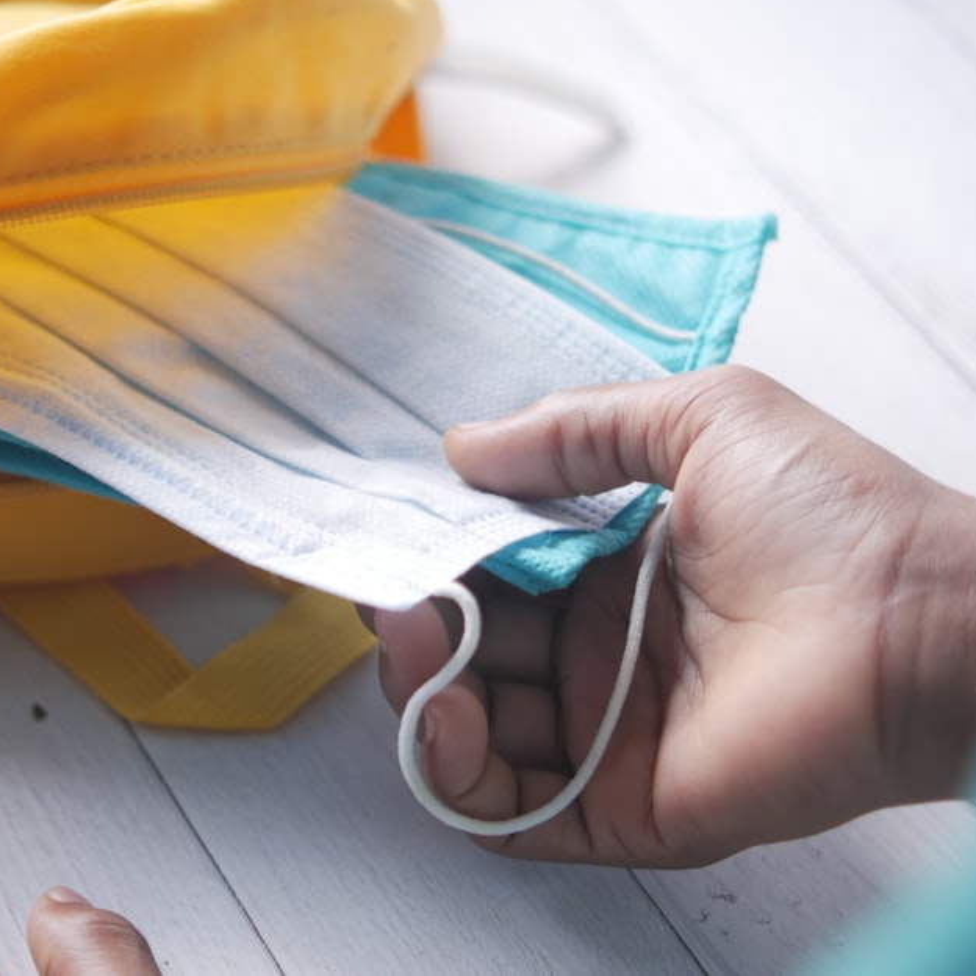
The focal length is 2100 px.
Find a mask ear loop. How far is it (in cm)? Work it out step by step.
Position in the image: (465, 657)
Edge pixels: (421, 804), (668, 510)
Span in the image = √((668 - 421)² + (804 - 510)²) = 384 px
True span ≈ 7.5 cm
Distance = focal length × true span / span in the image = 2100 × 7.5 / 384 = 41.0 cm
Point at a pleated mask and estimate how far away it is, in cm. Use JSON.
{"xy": [291, 354], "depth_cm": 47.1}
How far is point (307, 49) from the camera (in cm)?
48.1
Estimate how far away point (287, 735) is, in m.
0.467
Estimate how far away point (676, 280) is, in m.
0.482
